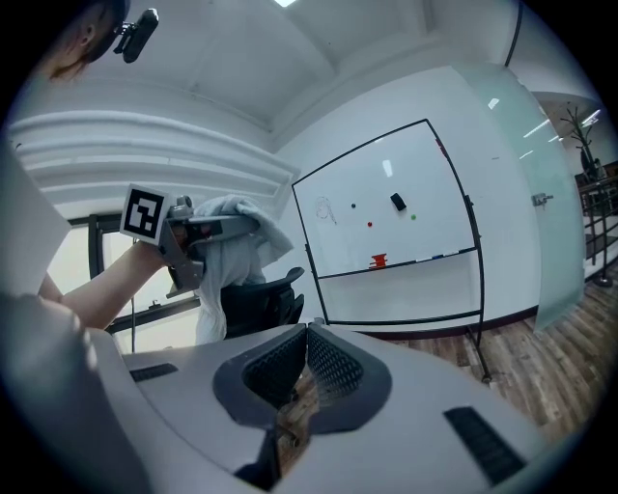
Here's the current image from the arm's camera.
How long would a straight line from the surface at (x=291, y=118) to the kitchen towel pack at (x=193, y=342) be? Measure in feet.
not visible
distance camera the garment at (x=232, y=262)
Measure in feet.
0.7 ft
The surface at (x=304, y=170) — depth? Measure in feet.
5.2 ft
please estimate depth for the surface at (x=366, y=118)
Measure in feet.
3.6 ft
